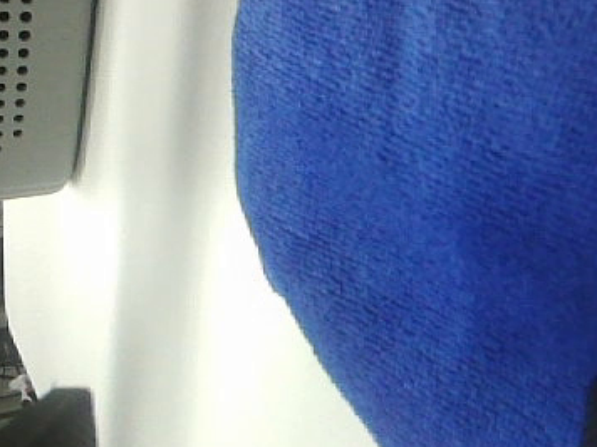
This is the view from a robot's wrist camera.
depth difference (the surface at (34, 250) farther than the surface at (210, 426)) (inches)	9
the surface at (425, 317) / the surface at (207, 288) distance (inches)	7
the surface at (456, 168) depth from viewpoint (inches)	6
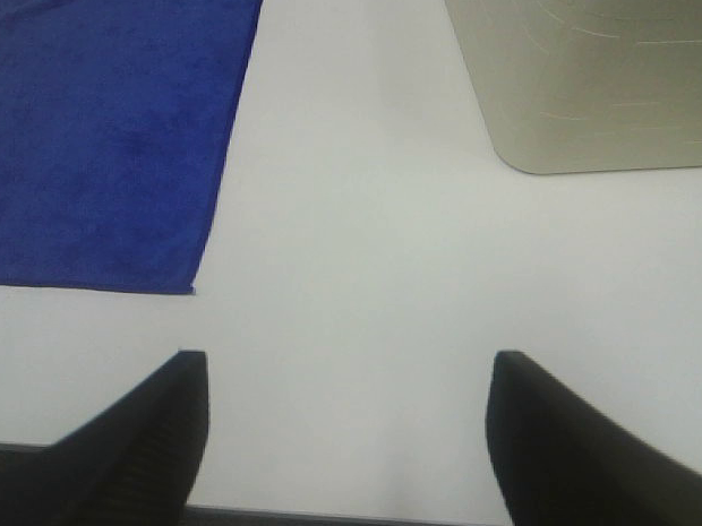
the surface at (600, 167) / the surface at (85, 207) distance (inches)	14
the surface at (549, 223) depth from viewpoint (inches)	15
